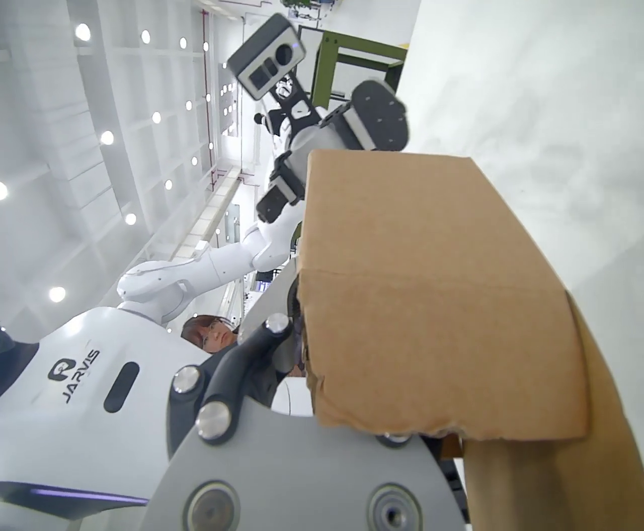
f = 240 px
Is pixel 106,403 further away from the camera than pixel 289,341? Yes.
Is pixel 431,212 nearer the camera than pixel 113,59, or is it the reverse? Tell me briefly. Looking at pixel 431,212 and pixel 113,59, what sits nearer the lens is pixel 431,212.
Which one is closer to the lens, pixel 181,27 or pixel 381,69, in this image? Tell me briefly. Of pixel 381,69 and pixel 181,27, the one nearer the lens is pixel 381,69.
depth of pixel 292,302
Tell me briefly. Seen from the camera, pixel 292,302 lies at a depth of 94 mm.
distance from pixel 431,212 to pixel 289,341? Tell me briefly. The real-world distance between pixel 431,212 and pixel 289,341 is approximately 68 mm.
